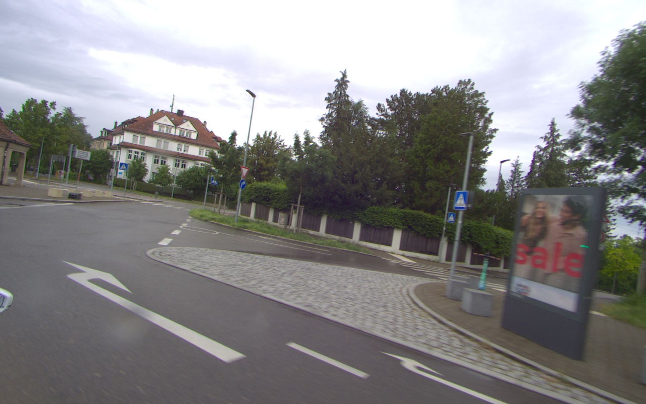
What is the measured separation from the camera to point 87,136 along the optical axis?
79231 mm

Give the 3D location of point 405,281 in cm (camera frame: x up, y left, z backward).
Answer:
(-224, -270, -1100)

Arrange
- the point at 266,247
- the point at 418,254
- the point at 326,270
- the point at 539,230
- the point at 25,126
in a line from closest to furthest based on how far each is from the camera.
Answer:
the point at 539,230 → the point at 326,270 → the point at 266,247 → the point at 418,254 → the point at 25,126

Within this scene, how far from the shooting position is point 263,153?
115 feet

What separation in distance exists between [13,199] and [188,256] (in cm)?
1263

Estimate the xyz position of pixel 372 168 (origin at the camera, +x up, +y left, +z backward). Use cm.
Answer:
(274, -325, -2251)

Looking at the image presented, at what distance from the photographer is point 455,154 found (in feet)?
80.1

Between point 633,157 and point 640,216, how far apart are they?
10.5 feet

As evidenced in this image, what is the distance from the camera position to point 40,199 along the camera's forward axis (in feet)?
56.3

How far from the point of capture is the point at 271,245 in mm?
15166

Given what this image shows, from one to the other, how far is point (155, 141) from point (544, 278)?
239 ft

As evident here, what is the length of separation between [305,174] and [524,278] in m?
15.3

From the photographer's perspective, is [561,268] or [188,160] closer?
[561,268]

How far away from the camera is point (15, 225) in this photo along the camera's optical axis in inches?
363

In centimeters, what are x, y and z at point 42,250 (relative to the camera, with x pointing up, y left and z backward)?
(-78, 579, -683)

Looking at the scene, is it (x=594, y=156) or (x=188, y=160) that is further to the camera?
(x=188, y=160)

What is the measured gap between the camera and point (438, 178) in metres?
22.2

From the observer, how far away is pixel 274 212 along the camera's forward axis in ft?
93.5

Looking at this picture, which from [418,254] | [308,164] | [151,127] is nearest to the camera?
[308,164]

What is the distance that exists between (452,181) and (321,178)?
29.9 ft

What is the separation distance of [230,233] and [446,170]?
47.2 feet

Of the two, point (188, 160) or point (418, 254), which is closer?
point (418, 254)

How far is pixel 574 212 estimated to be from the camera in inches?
204
